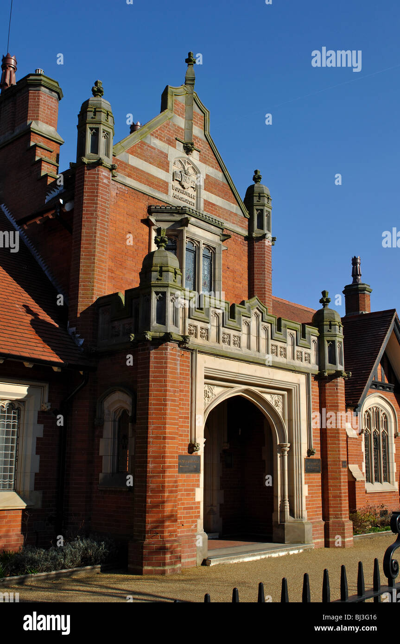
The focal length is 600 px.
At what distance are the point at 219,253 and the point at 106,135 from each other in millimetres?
4314

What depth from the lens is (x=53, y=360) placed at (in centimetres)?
1149

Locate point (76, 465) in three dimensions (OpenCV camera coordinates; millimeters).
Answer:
(-2491, 2898, 12070)

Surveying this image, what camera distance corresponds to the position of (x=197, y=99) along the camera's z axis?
55.1 feet

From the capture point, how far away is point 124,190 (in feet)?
46.5

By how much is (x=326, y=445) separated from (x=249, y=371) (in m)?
3.59

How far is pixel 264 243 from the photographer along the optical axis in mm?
17516

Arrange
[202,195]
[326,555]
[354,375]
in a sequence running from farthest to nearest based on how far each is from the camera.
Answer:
[354,375] > [202,195] > [326,555]

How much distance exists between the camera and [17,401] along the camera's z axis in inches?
461

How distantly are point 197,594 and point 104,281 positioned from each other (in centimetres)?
695

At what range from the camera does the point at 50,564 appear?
32.6 ft

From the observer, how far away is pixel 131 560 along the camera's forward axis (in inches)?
409

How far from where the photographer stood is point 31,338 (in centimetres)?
1166

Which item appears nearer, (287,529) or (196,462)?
(196,462)

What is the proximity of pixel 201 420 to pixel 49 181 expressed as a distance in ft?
25.2

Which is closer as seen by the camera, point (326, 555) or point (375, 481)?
point (326, 555)

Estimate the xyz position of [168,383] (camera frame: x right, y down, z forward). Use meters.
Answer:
(-0.58, 1.13, 10.95)

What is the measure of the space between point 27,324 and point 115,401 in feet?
7.75

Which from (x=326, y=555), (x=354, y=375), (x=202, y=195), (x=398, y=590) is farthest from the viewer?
(x=354, y=375)

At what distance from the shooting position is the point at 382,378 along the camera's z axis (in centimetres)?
2219

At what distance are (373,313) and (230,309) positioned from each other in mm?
11381

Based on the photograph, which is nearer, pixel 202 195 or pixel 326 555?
pixel 326 555

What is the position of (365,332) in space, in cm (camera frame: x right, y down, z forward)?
(615, 40, 2214)
